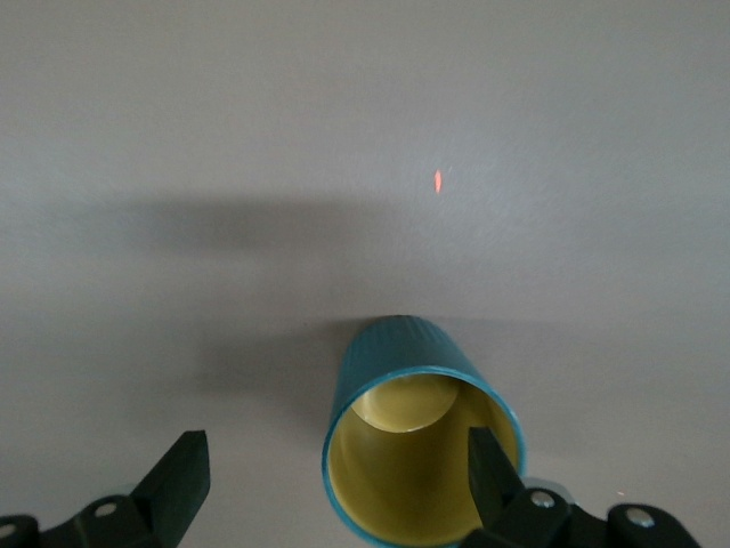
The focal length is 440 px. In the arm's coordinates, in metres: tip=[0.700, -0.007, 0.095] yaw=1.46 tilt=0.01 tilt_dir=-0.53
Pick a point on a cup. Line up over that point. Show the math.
Cup: pixel (394, 370)
Going straight down, the gripper lands at: (340, 424)
Offset right in the image: about 0.021 m
Offset up in the image: about 0.019 m
Image right, in the arm's axes = (cos(yaw), sin(yaw)) = (cos(1.46), sin(1.46)) = (0.111, 0.994)
Image up, in the arm's axes = (-sin(yaw), cos(yaw)) = (-0.994, 0.111)
Move = offset right * image right + offset up * image up = 0.021 * (0.111, 0.994) + 0.019 * (-0.994, 0.111) = (-0.017, 0.023) m
Goal = tip + move = (0.700, -0.007) + (-0.017, 0.023) = (0.683, 0.016) m
Distance to move = sqrt((-0.017)^2 + 0.023^2) = 0.029 m
Already lined up (within 0.02 m)? 0.029 >= 0.02, so no
